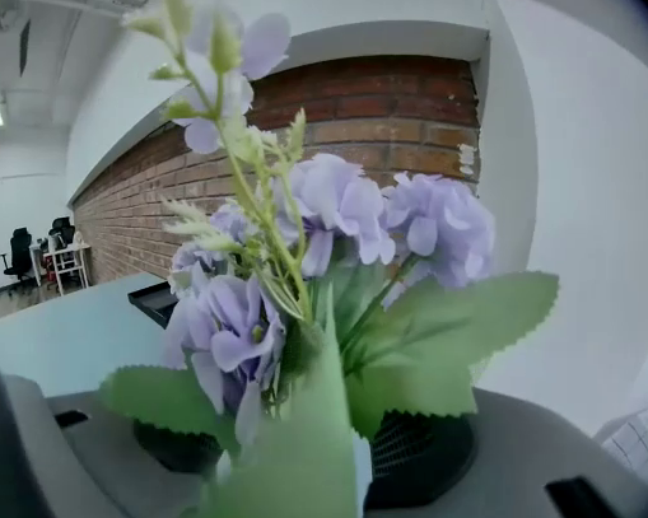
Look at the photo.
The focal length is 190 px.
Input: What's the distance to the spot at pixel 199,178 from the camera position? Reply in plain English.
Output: In this image, the depth of the spot at pixel 199,178 is roughly 54.4 cm.
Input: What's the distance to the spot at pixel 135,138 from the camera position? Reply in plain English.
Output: In this image, the depth of the spot at pixel 135,138 is roughly 54.9 cm.
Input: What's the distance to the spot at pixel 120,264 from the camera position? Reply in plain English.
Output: In this image, the depth of the spot at pixel 120,264 is roughly 92.6 cm.
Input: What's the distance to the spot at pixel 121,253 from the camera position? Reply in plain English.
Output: In this image, the depth of the spot at pixel 121,253 is roughly 88.8 cm.
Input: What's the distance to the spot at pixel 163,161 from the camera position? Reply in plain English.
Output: In this image, the depth of the spot at pixel 163,161 is roughly 59.9 cm.
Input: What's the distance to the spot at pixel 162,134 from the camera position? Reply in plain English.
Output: In this image, the depth of the spot at pixel 162,134 is roughly 58.3 cm.
